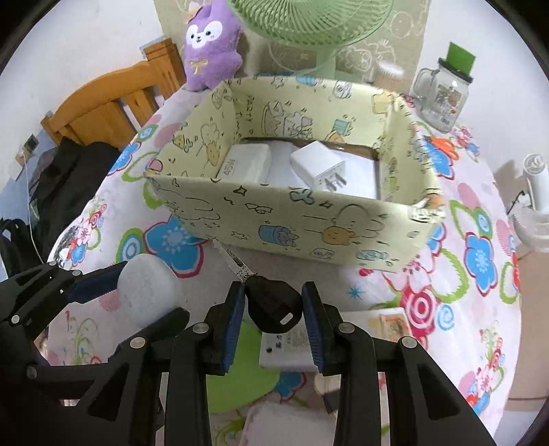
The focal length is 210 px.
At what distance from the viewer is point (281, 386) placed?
14.3 cm

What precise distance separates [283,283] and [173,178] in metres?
0.094

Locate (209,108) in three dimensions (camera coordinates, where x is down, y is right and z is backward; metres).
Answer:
(-0.119, -0.060, -0.168)

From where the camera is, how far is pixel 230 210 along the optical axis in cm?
13.0

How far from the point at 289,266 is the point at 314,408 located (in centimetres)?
13.3

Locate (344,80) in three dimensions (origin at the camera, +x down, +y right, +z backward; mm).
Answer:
(-290, 134, -303)

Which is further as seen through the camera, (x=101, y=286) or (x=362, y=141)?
(x=362, y=141)

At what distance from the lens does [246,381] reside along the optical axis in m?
0.142

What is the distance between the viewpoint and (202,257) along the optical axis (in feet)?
0.651

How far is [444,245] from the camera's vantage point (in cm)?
18.2

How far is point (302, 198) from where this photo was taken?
4.11 inches

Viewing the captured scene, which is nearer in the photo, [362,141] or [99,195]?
[362,141]

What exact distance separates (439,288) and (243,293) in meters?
0.197

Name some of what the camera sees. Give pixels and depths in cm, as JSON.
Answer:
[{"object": "key", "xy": [273, 304], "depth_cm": 11.4}]

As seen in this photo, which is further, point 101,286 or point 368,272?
point 368,272

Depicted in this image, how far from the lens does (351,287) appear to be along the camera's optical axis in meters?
0.176

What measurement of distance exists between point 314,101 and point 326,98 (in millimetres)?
13

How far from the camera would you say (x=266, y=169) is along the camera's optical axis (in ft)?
0.706
